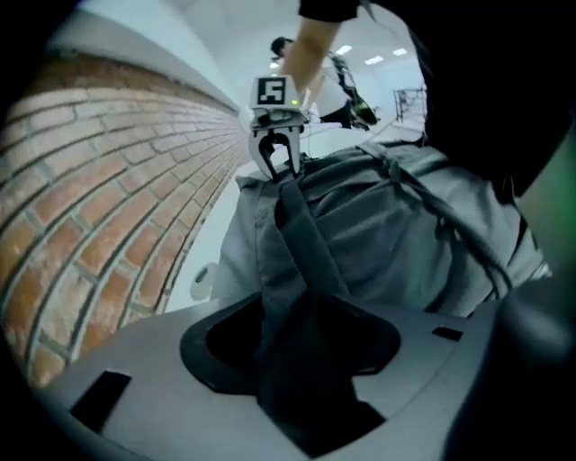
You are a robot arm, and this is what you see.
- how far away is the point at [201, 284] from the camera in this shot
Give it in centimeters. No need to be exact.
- 18cm
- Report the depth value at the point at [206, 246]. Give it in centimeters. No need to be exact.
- 25cm
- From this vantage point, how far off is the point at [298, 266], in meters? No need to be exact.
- 0.13m
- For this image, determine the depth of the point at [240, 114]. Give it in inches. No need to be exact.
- 78in
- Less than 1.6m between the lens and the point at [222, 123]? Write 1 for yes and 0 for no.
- 1
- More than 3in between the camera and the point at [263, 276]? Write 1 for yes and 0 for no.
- 1
